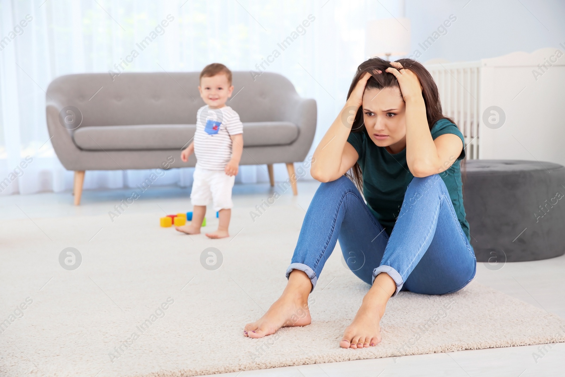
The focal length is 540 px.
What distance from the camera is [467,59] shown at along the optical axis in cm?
382

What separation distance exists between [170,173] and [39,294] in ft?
8.69

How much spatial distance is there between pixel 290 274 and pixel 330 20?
11.3 ft

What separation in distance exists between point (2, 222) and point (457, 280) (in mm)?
2245

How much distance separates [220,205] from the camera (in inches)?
92.1

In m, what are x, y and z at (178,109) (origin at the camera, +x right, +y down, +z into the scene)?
(-0.73, -0.56, 3.80)

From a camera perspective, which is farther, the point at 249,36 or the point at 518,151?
the point at 249,36

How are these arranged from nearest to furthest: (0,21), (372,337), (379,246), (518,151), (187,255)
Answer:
(372,337) → (379,246) → (187,255) → (518,151) → (0,21)

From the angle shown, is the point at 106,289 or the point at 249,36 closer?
the point at 106,289

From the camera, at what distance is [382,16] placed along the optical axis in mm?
4430

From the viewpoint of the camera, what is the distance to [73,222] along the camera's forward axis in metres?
2.62

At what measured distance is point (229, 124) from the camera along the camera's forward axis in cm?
237

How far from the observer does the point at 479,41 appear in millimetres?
3666

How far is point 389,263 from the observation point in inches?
43.3

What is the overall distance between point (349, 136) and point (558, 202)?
0.94 m

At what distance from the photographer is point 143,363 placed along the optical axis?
3.44 ft

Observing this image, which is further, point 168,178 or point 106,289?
point 168,178

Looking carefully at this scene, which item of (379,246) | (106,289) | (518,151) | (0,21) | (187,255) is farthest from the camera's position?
(0,21)

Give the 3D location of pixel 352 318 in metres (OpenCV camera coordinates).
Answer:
(0.17, 0.31, 1.28)

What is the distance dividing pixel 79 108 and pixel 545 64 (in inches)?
112

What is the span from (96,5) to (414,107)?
3309 mm

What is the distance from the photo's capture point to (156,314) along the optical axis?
4.40ft

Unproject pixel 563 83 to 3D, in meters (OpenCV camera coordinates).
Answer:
(1.34, -0.50, 2.57)
